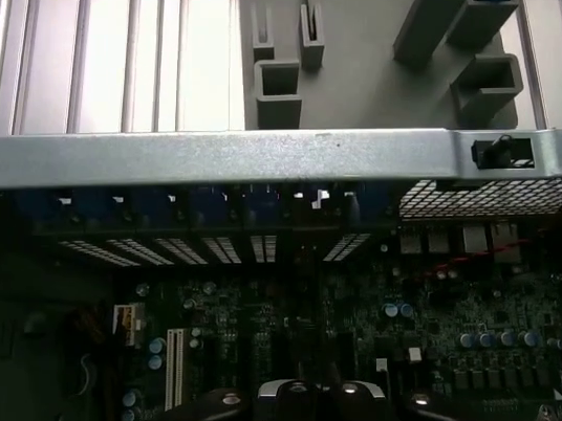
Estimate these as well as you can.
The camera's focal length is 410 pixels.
If I'm looking through this camera, how far away is the spot at column 158, row 344 (centimeters)?
Answer: 24.5 cm from the camera.
What distance is the spot at column 429, row 324 from the camera at (centimeters)?
Answer: Estimated at 25.6 cm.
Check which of the spot at column 19, row 255 and the spot at column 557, row 53 is farther from the camera.
Answer: the spot at column 557, row 53
Distance of the spot at column 173, row 221 from the lens (centimeters)?
Answer: Its depth is about 16.0 cm.
Which has the larger depth value, the spot at column 278, row 168 or the spot at column 467, row 227?
Answer: The spot at column 467, row 227 sits farther back.
Give the 3D distance separating the spot at column 173, row 221 and the spot at column 429, row 324. Answer in centimeters.
Answer: Approximately 17.9 cm.
